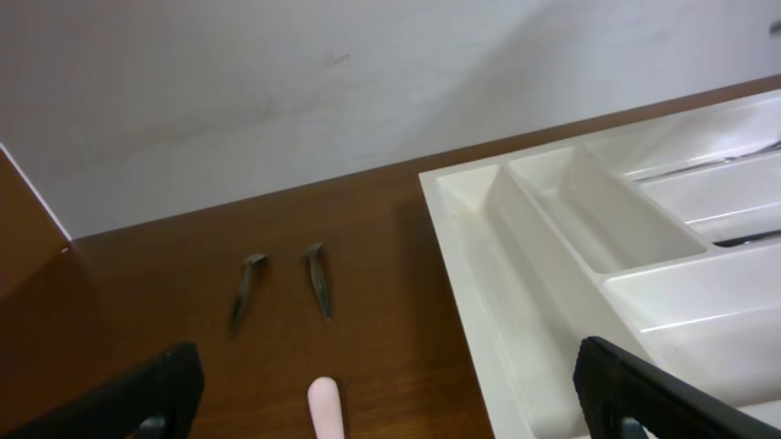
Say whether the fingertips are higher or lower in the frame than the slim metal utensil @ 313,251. lower
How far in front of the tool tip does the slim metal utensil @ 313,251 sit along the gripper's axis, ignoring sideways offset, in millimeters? 318
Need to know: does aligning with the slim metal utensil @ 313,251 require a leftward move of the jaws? yes
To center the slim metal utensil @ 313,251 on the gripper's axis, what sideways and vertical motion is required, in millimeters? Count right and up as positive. (-89, -158)
